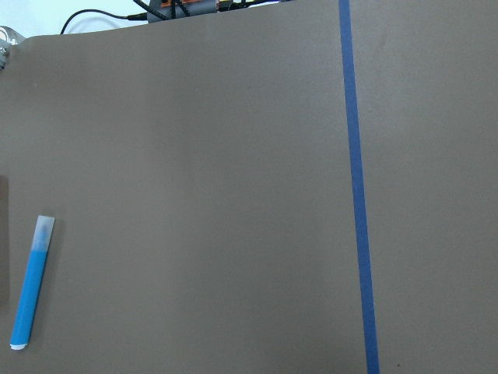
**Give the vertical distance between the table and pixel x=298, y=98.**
Pixel x=298, y=98 is 0 centimetres above the table.

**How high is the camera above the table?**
The camera is 34 centimetres above the table.

